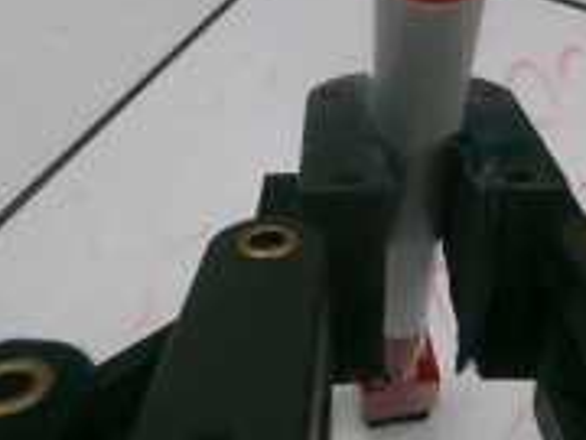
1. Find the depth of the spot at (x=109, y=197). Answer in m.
Roughly 0.201 m
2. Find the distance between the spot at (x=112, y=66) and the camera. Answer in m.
Roughly 0.239 m
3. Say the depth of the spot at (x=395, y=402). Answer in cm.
Roughly 15.1 cm
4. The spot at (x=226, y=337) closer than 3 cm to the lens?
No
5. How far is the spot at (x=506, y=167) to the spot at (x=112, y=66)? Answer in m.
Roughly 0.182 m
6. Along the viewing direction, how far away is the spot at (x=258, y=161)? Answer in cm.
Roughly 20.5 cm
